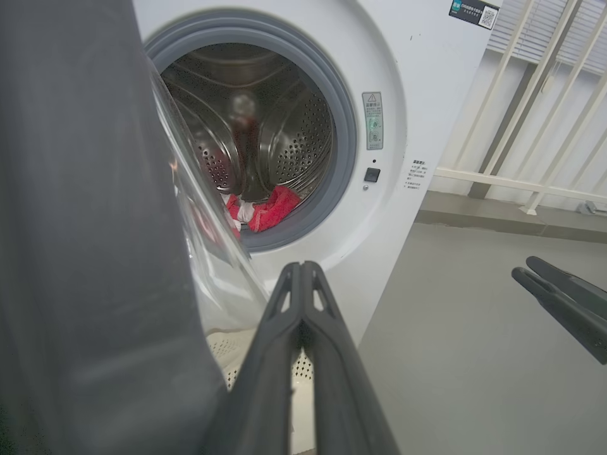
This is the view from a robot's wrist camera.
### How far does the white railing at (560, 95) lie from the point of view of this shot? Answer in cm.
137 centimeters

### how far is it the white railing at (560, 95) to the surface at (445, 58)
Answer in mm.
1453 millimeters

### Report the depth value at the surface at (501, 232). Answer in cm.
162 centimeters

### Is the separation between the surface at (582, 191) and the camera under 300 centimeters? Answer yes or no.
yes

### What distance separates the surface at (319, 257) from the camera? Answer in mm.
531 millimeters

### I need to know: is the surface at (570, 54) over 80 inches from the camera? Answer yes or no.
no

